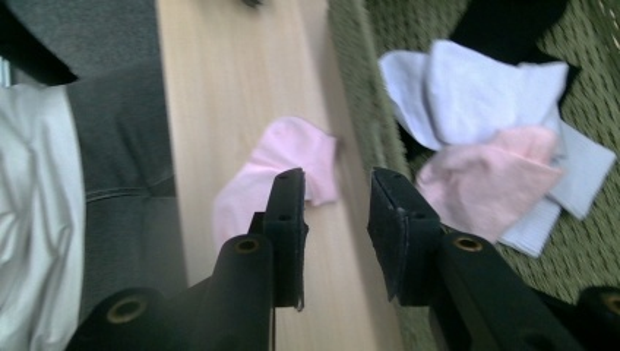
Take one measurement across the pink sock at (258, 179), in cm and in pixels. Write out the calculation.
Actual span ≈ 12.3 cm
Edge pixels: (217, 198), (335, 147)
Apparent span = √((335 − 217)² + (198 − 147)²) = 129 px
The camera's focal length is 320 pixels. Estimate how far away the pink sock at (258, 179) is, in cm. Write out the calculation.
Depth = focal length × actual span / apparent span = 320 × 12.3 / 129 = 30.5 cm
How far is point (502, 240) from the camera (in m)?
0.276
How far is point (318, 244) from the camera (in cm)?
29.8
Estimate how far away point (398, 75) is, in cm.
28.6
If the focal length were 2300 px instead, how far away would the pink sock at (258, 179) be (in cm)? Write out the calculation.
Depth = focal length × actual span / apparent span = 2300 × 12.3 / 129 = 219.3 cm
